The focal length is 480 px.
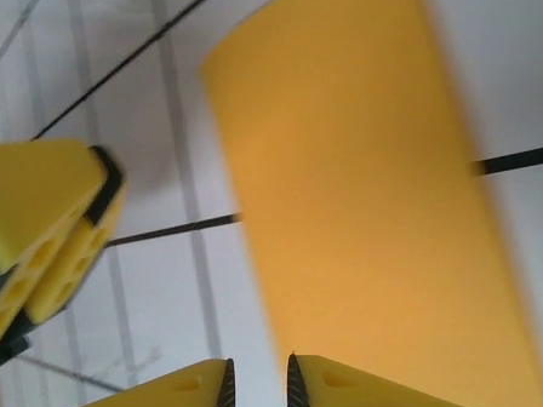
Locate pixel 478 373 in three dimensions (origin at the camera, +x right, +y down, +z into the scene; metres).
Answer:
(0.059, 0.049, 0.138)

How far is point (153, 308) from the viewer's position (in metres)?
0.28

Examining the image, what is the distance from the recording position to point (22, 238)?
11.3 cm

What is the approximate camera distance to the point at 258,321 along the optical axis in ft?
0.68

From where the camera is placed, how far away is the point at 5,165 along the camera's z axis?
0.388 ft

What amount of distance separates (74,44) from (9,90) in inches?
6.44

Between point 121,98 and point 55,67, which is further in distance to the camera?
point 55,67

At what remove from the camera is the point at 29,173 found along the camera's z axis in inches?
4.76

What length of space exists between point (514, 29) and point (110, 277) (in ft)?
0.88

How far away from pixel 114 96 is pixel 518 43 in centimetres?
22.7

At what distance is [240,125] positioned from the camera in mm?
203

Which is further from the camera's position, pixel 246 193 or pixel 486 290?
pixel 246 193

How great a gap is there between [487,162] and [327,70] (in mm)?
63

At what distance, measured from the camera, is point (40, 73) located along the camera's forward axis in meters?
0.37

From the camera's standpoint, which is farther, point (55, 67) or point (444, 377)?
point (55, 67)

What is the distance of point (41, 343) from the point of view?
438 mm

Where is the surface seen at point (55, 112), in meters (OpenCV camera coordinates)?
(-0.166, -0.070, 0.359)

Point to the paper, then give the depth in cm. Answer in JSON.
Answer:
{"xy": [375, 188], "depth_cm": 15.8}
